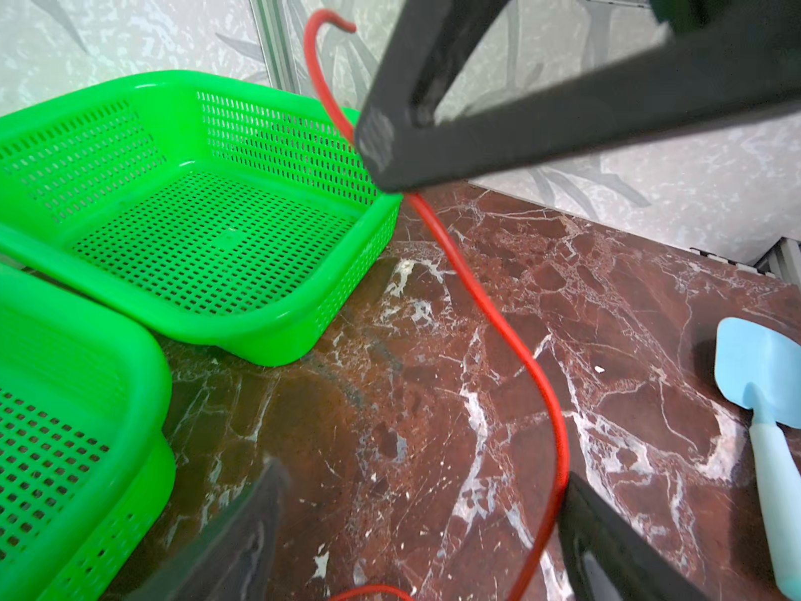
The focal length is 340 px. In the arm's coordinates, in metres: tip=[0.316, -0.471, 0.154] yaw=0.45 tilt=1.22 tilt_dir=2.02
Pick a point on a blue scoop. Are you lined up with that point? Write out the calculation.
Blue scoop: at (765, 372)
Spot straight below the gripper: (409, 569)
Gap right in the picture: about 0.288 m
Gap up in the picture: about 0.118 m
Picture right, in the arm's axes = (cos(yaw), sin(yaw)) = (cos(0.45), sin(0.45)) = (0.900, 0.435)
Picture up, in the arm's axes = (-sin(yaw), cos(yaw)) = (-0.435, 0.900)
Move = gap right * picture right + gap up * picture up = 0.288 * (0.900, 0.435) + 0.118 * (-0.435, 0.900) = (0.208, 0.231) m
New position = tip + move = (0.316, -0.471) + (0.208, 0.231) = (0.524, -0.240) m
Distance to move = sqrt(0.208^2 + 0.231^2) = 0.311 m
Lined up (within 0.02 m)? 0.311 >= 0.02, so no
